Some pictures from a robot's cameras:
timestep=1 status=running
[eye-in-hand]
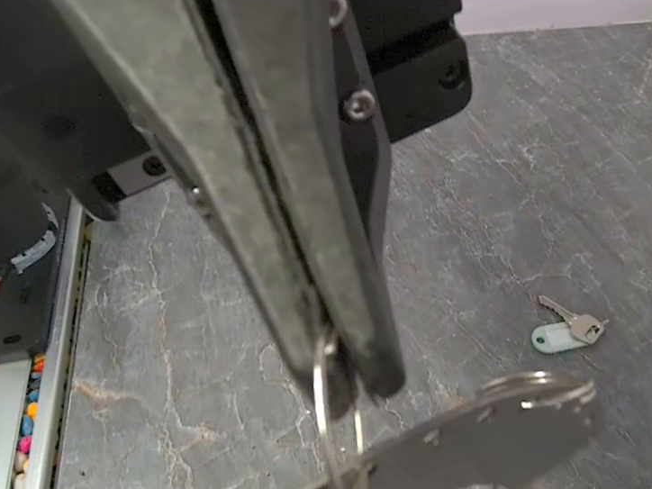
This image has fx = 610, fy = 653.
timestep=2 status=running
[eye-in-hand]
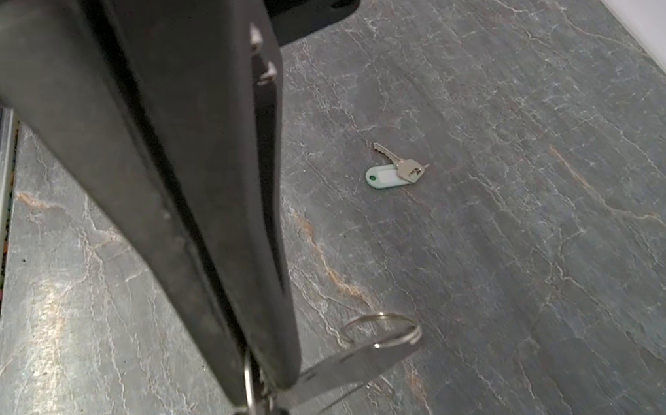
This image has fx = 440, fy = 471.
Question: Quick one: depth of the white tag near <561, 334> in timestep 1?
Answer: 42.5cm

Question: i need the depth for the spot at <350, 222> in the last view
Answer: 39.4cm

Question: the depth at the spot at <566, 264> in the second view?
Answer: 41.9cm

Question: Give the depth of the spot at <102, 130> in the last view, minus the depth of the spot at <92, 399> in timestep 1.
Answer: -35.3cm

